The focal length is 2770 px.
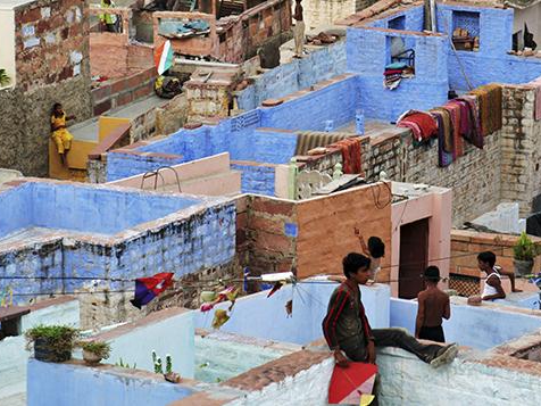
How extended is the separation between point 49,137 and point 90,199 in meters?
10.8

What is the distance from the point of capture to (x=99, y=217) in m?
34.1

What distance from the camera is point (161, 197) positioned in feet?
111

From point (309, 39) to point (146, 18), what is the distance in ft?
19.3

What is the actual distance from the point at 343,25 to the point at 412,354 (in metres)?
27.5

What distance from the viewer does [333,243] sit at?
35500 millimetres

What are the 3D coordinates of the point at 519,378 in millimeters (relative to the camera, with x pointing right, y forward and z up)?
(2031, 22548, -1425)

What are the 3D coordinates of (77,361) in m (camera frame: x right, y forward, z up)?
(-1.60, 22.98, -1.31)

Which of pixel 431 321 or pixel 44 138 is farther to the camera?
pixel 44 138

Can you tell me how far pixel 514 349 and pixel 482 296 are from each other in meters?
4.84

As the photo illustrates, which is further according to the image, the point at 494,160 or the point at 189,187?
the point at 494,160

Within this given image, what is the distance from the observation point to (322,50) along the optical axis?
48875mm

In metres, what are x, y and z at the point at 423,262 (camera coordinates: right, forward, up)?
(2.16, 39.19, -0.84)

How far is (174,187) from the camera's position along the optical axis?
3684cm

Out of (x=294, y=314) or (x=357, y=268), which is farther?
(x=294, y=314)

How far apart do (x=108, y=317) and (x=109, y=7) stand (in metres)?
22.9

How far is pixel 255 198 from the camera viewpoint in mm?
34875

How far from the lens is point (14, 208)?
34.1 m

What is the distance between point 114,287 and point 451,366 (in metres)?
9.17

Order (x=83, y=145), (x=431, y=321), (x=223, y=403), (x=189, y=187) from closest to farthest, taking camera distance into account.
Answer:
(x=223, y=403) → (x=431, y=321) → (x=189, y=187) → (x=83, y=145)

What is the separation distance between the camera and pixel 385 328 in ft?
78.7

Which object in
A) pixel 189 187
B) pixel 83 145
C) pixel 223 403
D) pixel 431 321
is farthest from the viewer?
pixel 83 145

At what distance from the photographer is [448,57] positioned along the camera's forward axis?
49.2m
